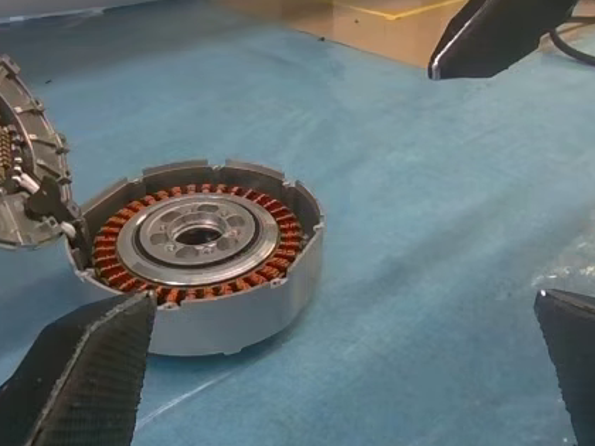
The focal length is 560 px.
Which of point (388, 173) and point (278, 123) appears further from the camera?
point (278, 123)

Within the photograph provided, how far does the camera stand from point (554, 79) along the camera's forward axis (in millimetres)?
423

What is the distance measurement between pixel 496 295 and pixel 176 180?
14.0cm

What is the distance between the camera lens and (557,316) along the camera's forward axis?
0.09 metres

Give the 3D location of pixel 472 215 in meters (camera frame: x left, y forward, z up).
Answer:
(-0.084, 0.270, 0.003)

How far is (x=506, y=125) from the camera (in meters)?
0.36

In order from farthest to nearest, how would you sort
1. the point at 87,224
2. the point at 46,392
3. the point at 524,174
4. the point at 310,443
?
the point at 524,174
the point at 87,224
the point at 310,443
the point at 46,392

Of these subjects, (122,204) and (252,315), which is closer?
(252,315)

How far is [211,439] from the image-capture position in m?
0.16

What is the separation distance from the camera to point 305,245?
20.4 centimetres

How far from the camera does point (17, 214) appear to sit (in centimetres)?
17.9

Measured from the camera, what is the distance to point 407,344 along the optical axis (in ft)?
0.64

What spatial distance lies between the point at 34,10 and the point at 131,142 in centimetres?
33.8

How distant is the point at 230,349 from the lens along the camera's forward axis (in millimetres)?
184

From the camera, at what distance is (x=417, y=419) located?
0.17 meters

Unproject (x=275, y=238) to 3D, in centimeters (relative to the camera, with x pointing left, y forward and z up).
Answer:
(0.8, 20.6, -0.6)

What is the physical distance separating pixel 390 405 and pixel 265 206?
91 mm

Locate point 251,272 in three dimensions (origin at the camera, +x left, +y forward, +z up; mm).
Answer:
(16, 194, -17)

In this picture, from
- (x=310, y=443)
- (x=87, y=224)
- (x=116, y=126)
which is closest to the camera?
(x=310, y=443)

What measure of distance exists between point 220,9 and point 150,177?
43.9 centimetres

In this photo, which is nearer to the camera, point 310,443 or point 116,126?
point 310,443

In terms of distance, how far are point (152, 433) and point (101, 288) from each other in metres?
0.05

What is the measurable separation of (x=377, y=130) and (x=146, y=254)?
194 millimetres
